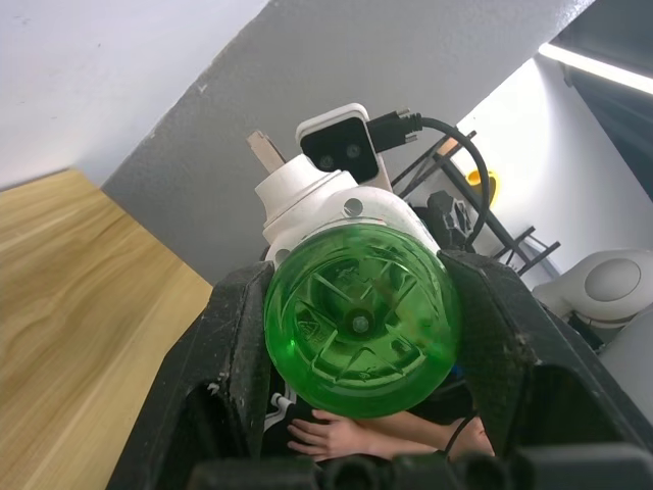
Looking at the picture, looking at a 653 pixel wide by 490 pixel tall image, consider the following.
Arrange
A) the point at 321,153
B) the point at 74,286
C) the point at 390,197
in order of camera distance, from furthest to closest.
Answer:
the point at 74,286, the point at 321,153, the point at 390,197

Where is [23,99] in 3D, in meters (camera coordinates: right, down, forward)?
(-0.239, -0.114, 0.319)

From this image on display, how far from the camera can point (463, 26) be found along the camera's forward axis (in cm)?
61.4

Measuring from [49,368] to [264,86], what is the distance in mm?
506

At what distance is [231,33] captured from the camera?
1.962 feet

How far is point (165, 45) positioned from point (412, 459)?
1.624 ft

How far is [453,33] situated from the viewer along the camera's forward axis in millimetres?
618

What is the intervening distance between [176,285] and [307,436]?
1.496 feet

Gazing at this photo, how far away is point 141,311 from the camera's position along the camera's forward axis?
0.439m

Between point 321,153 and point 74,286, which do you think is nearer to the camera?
point 321,153

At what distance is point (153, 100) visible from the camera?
1.917 feet

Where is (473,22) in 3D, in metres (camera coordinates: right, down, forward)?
(0.226, -0.337, 0.613)

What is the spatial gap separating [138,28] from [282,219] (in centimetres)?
33.9

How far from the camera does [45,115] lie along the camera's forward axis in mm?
368

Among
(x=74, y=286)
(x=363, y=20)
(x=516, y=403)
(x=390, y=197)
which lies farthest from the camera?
(x=363, y=20)

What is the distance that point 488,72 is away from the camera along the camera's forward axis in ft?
2.119

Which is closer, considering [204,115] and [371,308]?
[371,308]

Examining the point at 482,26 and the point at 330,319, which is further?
the point at 482,26

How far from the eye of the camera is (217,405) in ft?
0.200

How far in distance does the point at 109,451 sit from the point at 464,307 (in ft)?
1.101

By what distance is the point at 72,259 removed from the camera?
16.26 inches

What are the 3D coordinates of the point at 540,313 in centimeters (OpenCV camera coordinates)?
(3.6, 1.2, 6.7)

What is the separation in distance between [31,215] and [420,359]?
1.500 ft
